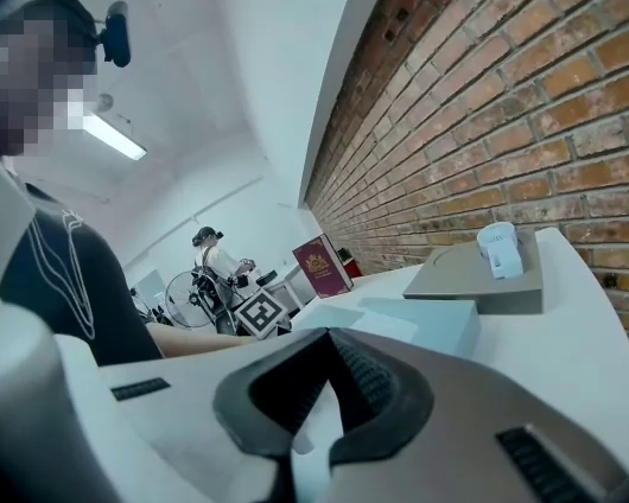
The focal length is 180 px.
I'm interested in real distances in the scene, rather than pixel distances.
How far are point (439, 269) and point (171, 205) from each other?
3320 mm

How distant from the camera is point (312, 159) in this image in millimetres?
1129

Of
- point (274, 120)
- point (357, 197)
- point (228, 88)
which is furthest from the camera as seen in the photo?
point (228, 88)

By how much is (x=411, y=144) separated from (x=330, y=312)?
603 mm

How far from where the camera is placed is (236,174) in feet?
8.117

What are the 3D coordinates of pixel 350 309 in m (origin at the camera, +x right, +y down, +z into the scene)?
(0.101, 0.166, 0.499)

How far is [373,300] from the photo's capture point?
365 millimetres

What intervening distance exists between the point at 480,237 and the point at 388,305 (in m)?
0.216

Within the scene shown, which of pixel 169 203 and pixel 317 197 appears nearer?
pixel 317 197

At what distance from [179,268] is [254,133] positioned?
7.668 ft

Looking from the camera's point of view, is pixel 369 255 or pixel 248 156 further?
pixel 248 156

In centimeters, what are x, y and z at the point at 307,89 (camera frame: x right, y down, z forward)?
(-4.2, -64.4, 55.4)

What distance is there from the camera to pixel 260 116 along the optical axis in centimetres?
148.9

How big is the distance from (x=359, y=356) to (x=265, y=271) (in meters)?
2.635

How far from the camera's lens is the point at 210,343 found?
0.274 meters

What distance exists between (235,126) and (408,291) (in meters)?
3.287

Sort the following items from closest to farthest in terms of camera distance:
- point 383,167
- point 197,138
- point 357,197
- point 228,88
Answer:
point 383,167, point 357,197, point 228,88, point 197,138

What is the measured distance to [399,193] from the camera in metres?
0.664

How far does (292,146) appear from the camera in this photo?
1134mm

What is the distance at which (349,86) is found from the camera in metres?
0.525

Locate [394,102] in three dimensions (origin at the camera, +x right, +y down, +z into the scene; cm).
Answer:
(24.4, -46.6, 41.5)

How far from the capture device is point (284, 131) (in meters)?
1.107

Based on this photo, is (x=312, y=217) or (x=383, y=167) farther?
(x=312, y=217)
